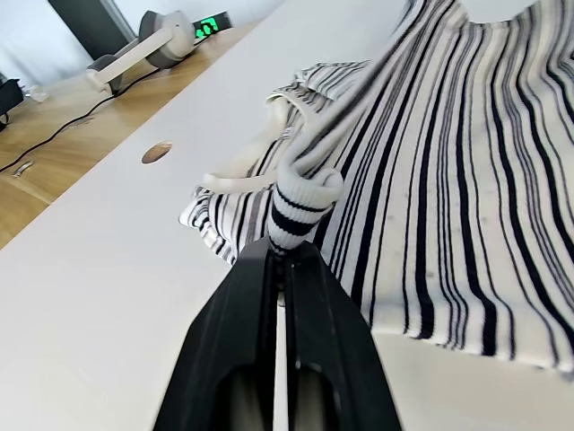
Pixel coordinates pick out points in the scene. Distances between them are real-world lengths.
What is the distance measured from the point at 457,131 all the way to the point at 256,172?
15.8 cm

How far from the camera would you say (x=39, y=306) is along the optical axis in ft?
0.80

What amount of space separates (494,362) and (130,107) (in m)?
0.69

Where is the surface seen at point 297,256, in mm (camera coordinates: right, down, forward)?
(3, 8, 78)

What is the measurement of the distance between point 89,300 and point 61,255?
9.8cm

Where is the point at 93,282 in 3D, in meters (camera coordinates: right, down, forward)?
(-0.171, 0.046, 0.240)

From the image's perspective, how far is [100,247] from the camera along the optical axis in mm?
271

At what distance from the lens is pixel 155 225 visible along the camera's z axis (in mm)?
260

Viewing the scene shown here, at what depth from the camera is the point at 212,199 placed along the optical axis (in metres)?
0.23

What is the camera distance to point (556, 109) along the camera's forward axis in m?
0.17

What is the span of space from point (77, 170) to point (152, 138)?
15.1cm

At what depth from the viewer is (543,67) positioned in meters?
0.21

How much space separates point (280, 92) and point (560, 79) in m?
0.25

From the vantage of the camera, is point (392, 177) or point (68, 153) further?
point (68, 153)

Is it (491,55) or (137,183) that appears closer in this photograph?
(491,55)

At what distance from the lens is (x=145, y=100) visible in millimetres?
568

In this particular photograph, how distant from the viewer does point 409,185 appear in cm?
17.6

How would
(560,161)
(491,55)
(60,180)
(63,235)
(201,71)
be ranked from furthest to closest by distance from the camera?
(201,71) > (60,180) > (63,235) > (491,55) > (560,161)

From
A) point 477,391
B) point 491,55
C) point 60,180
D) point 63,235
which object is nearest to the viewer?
point 477,391

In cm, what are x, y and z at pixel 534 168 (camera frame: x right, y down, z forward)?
(13.7, -3.4, 15.0)

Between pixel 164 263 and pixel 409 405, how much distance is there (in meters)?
0.19

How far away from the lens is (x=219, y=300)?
0.215 feet

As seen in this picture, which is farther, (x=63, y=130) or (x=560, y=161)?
(x=63, y=130)
